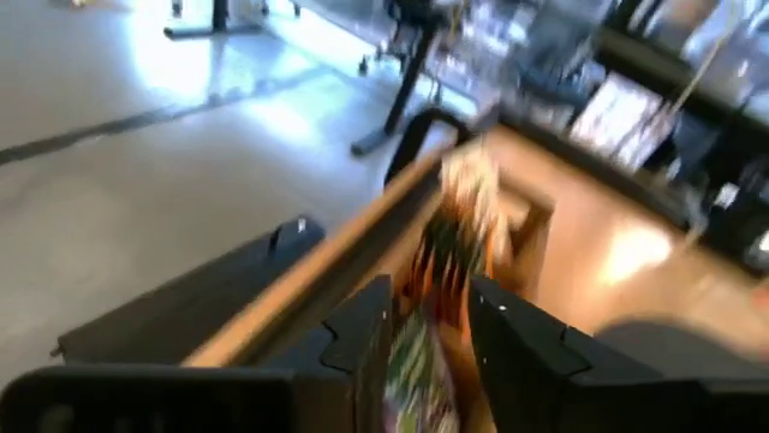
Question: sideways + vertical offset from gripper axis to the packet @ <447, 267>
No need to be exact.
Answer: 2 cm right and 4 cm down.

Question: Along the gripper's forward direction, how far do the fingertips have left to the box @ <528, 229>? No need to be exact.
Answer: 19 cm.

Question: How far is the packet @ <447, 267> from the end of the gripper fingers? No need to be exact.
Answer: 9 cm.

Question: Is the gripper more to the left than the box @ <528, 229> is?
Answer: Yes.

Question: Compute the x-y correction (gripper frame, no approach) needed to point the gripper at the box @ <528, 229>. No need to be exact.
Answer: 10 cm right and 5 cm down.

